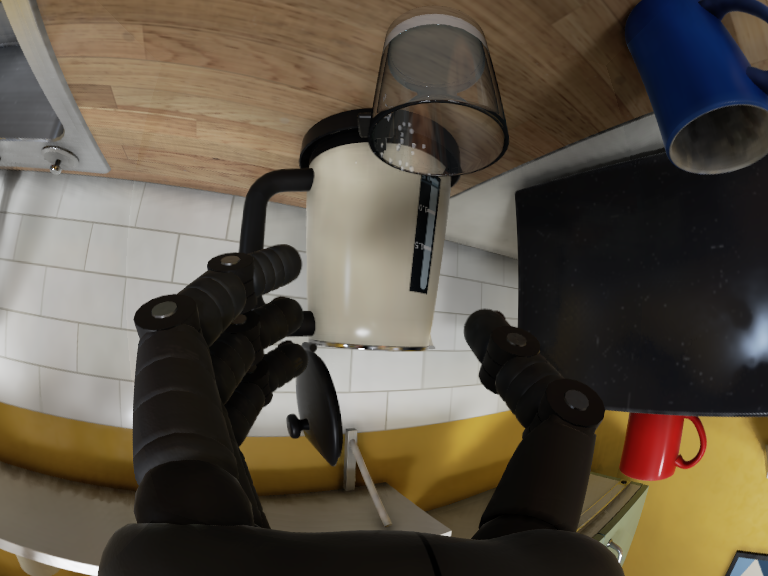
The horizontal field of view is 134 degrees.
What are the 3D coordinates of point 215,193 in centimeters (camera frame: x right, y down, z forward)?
(-26.7, -14.9, 45.9)

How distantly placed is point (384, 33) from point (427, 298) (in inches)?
8.68

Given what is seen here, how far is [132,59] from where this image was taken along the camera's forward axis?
0.547 feet

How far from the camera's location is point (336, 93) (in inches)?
9.74

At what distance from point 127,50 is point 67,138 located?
0.688ft

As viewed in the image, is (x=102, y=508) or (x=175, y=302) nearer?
(x=175, y=302)

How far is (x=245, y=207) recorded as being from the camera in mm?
273

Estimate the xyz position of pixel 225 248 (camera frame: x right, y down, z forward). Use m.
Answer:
(-0.243, -0.061, 0.463)

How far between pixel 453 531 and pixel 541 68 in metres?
0.715

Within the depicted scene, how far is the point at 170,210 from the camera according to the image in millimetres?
422

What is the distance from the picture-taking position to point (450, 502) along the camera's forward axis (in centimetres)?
62.7

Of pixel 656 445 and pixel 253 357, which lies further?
pixel 656 445

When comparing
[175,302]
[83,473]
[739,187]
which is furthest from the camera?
[83,473]

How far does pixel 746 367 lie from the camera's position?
14.9 centimetres

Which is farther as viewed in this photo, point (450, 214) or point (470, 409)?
point (470, 409)

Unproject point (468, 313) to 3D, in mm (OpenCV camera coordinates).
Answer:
(181, 55, 686)

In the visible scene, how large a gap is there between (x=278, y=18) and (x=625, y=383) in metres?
0.417

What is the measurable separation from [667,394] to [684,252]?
0.131m

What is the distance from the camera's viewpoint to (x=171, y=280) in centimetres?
41.8

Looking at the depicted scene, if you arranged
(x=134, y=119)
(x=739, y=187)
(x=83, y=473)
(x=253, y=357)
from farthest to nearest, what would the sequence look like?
(x=83, y=473) > (x=134, y=119) > (x=739, y=187) > (x=253, y=357)

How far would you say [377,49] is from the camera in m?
0.195

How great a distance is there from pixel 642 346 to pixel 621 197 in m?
0.151

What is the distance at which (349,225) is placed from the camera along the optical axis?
0.892 feet
